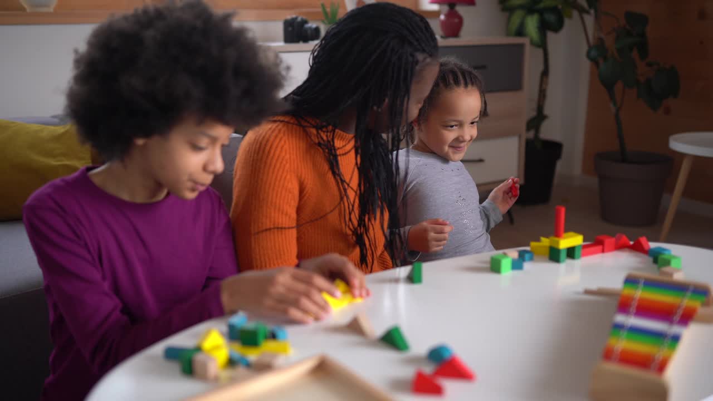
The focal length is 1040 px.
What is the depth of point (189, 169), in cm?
150.0
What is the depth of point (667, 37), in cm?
415.8
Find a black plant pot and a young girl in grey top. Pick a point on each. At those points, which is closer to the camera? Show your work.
Black plant pot: pixel (631, 186), depth ≈ 389.8 cm
Young girl in grey top: pixel (444, 172), depth ≈ 227.4 cm
Comparison: 227.4 < 389.8
Closer: young girl in grey top
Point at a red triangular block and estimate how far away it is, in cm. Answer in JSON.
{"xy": [454, 370], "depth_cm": 132.7}
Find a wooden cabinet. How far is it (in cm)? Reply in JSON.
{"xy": [498, 95], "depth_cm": 395.9}
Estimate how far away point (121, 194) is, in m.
1.625
